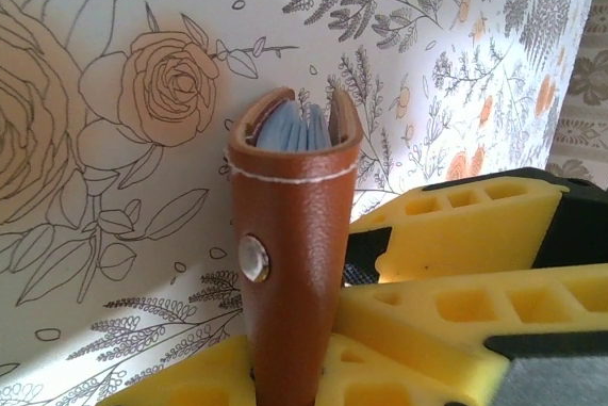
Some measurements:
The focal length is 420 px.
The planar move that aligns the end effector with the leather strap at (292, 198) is 0.0 centimetres right and 5.0 centimetres up.
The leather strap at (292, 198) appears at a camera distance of 5.2 centimetres.
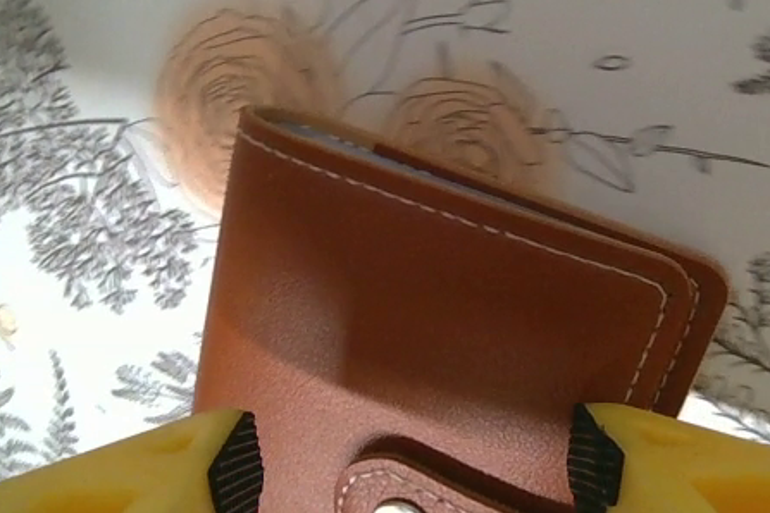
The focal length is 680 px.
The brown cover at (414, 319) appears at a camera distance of 9.7 centimetres.
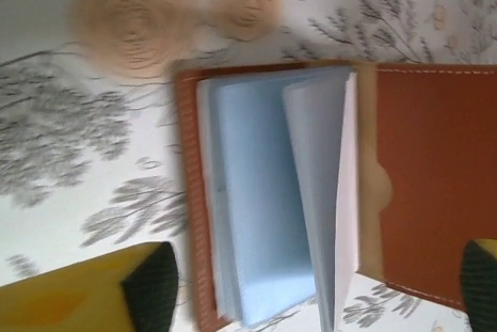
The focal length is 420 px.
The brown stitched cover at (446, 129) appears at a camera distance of 15.6 centimetres.
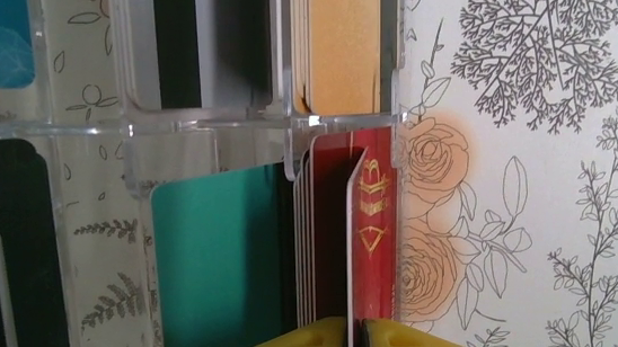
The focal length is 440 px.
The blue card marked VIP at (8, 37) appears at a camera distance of 7.7 centimetres.
